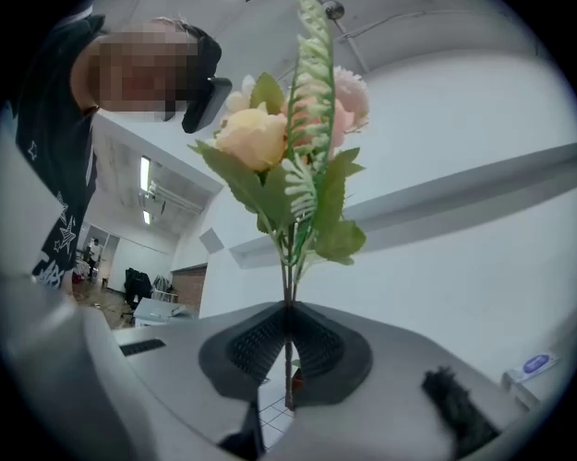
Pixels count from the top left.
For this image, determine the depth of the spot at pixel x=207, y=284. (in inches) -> approx. 46.1 in
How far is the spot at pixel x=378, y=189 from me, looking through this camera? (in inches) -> approx. 18.0 in
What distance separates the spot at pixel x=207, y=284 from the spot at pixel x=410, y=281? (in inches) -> approx. 58.3 in
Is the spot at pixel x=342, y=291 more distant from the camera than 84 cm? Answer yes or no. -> no
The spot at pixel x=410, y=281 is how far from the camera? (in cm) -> approx. 39.8 cm
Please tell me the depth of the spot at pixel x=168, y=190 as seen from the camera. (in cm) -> approx. 255.4 cm
